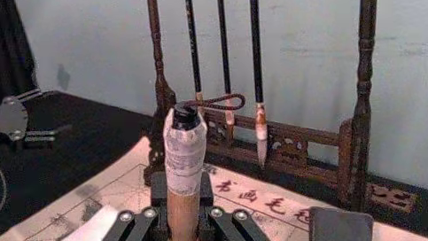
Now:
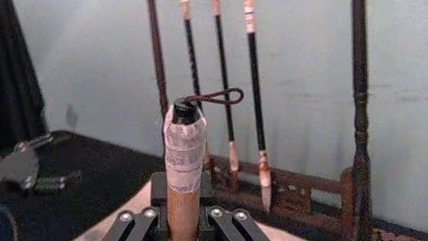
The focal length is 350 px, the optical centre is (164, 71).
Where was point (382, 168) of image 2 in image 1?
[380, 124]
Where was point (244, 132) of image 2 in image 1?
[239, 88]
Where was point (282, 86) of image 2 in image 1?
[281, 40]
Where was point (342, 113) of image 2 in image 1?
[342, 68]
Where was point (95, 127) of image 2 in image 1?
[86, 85]
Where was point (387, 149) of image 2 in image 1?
[387, 104]
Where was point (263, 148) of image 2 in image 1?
[261, 100]
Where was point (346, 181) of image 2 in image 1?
[344, 133]
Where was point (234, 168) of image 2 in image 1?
[229, 122]
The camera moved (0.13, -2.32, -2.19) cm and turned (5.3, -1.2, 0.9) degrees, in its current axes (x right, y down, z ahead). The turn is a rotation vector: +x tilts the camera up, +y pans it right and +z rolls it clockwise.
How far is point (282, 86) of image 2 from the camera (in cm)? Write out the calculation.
In image 1: (281, 40)
Lens distortion: small
Without the rotation = (281, 40) rotated by (-5.3, 1.2, -0.9) degrees = (288, 70)
Parallax in y = 70 − 86 = -16 px
Pixels from centre = 70 − 71 = -1 px
Depth = (focal length × move down − pixels from centre × move ahead) / parallax = (350 × (-2.32) − (-1) × (-2.19)) / (-16) = (-812 − 2.19) / (-16) = -814.19 / (-16) = 50.9 cm
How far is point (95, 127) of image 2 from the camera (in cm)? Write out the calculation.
In image 1: (86, 85)
Lens distortion: small
Without the rotation = (86, 85) rotated by (-5.3, 1.2, -0.9) degrees = (94, 119)
Parallax in y = 119 − 127 = -8 px, too small to triangulate
Depth by eye ≈ 89.1 cm
